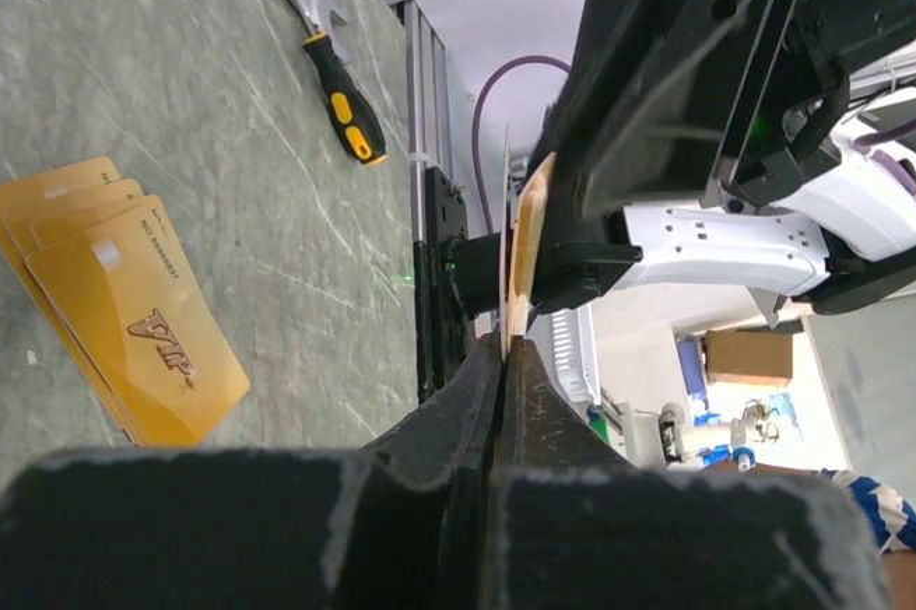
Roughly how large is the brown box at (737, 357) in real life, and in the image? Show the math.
Physical span ≈ 34.1 cm
Edges: (706, 356), (791, 361)
Span in pixels = √((791 − 706)² + (361 − 356)²) = 85 px
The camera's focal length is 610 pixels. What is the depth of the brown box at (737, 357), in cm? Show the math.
Distance = focal length × physical span / span in pixels = 610 × 34.1 / 85 = 244.7 cm
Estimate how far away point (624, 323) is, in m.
2.421
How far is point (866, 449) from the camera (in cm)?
244.7
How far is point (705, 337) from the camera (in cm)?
258.6
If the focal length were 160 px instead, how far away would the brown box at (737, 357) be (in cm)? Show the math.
Distance = focal length × physical span / span in pixels = 160 × 34.1 / 85 = 64.2 cm
